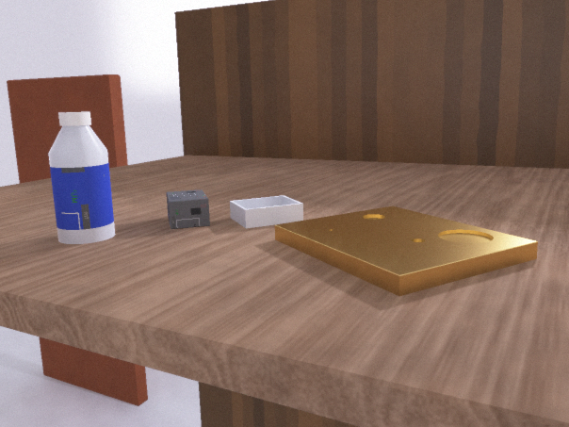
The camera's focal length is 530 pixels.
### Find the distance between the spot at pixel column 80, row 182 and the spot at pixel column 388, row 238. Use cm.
30.7 cm

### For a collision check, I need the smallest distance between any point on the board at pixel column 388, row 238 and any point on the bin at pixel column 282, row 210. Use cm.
5.2 cm

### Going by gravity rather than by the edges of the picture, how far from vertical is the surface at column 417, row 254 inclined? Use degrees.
90°

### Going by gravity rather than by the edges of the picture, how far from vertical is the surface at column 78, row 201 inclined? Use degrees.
0°

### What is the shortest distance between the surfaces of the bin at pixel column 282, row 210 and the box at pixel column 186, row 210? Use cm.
2.9 cm

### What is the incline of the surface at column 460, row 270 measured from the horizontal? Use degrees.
90°

